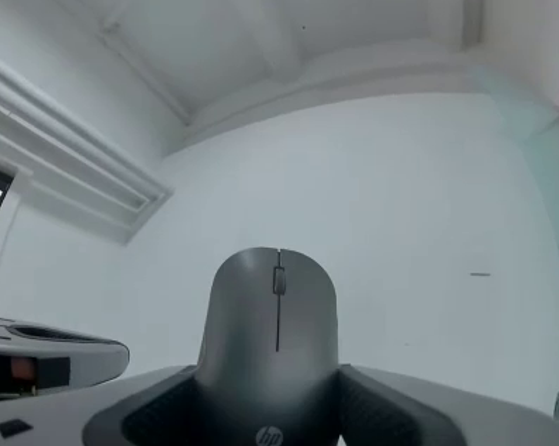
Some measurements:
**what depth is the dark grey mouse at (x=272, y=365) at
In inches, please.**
2.9

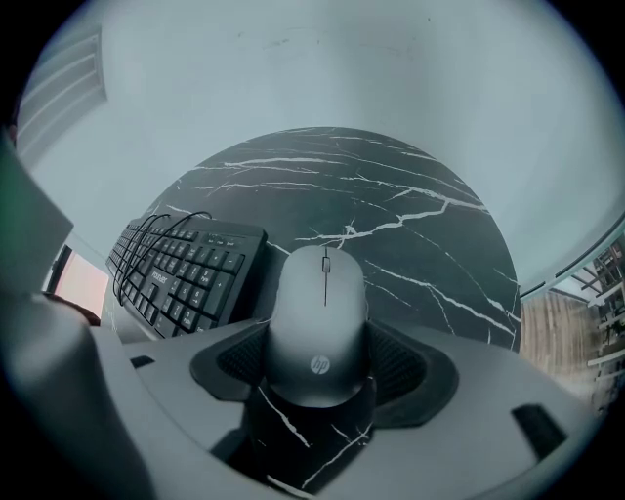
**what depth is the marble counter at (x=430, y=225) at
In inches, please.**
5.3

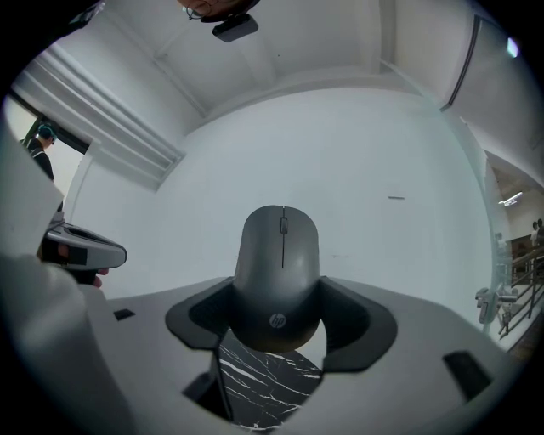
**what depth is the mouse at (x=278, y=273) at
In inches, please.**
3.4

